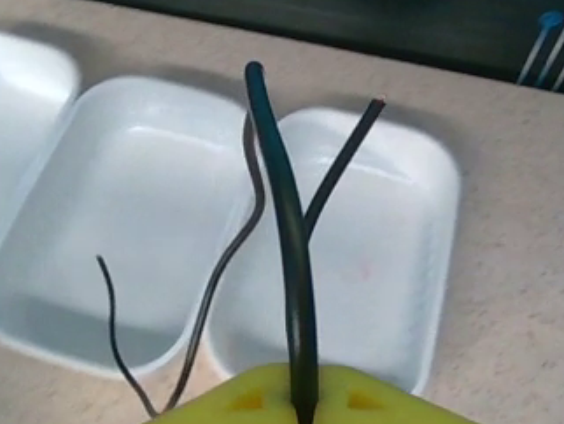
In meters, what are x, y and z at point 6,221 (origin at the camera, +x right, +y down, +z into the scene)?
(-0.208, 0.007, 0.524)

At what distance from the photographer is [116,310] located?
0.561 m

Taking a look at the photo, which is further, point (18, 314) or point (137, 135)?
point (137, 135)

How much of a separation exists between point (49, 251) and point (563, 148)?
47.7 cm

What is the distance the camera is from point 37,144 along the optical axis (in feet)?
2.066

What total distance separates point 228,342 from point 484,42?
0.375 m

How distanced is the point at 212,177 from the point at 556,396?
33.5 centimetres

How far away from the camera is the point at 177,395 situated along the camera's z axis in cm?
53.4

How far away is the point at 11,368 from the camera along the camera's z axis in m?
0.541

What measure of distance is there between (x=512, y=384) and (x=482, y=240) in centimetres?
12.3

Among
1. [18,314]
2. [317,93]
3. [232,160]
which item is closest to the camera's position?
[18,314]

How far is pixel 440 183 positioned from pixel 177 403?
0.275 m

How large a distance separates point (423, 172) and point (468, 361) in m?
0.161

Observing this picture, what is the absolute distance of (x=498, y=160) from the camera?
640mm

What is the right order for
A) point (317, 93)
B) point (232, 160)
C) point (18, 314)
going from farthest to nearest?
point (317, 93)
point (232, 160)
point (18, 314)

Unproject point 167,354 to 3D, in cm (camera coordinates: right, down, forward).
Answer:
(-7.8, 9.7, 48.3)

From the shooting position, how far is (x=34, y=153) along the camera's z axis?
24.60 inches

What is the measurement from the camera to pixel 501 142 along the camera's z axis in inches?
25.57

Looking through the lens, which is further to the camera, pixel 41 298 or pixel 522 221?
pixel 522 221

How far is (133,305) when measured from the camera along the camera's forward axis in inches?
22.17

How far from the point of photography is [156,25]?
70.3 centimetres

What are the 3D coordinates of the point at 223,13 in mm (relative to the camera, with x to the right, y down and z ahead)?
(-61, -207, 700)
